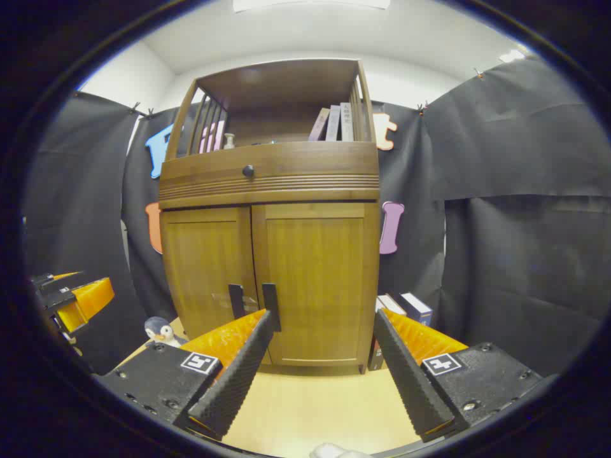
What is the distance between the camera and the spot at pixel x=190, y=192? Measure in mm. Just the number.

428

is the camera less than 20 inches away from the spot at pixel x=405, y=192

nope

